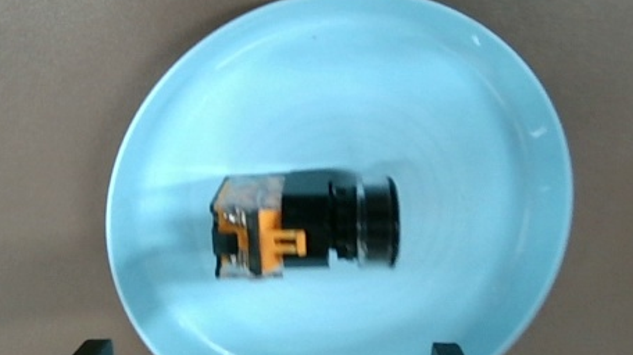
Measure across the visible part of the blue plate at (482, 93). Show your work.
Real size ≈ 18.3 cm
Edges: (135, 328), (541, 87)
Size in pixels = √((541 − 135)² + (328 − 87)²) = 472 px
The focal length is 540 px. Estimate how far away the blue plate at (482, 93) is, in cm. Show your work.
Depth = focal length × real size / size in pixels = 540 × 18.3 / 472 = 20.9 cm
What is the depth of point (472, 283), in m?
0.239
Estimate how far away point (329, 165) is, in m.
0.217
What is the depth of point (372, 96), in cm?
20.9
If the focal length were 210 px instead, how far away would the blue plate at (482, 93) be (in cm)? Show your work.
Depth = focal length × real size / size in pixels = 210 × 18.3 / 472 = 8.1 cm
